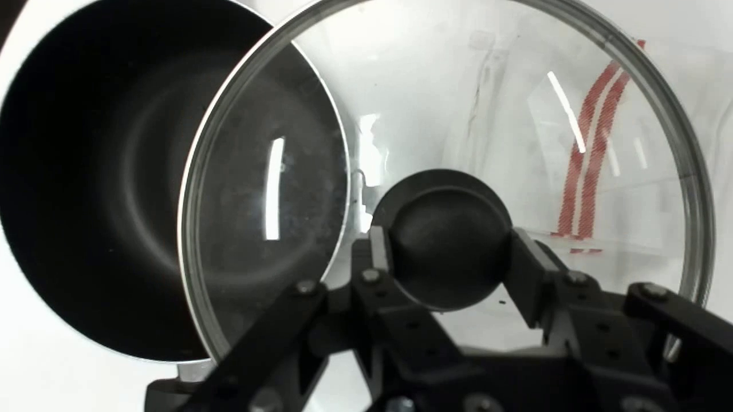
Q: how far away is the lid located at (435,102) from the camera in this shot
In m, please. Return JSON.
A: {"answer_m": 0.332}
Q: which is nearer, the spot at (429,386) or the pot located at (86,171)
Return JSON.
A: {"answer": "spot at (429,386)"}
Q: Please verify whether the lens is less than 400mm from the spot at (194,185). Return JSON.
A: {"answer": true}
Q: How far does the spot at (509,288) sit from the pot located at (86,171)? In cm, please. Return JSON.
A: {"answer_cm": 35.6}
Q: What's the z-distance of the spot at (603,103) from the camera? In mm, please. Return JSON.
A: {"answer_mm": 306}
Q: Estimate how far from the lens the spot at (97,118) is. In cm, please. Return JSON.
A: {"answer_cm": 35.1}
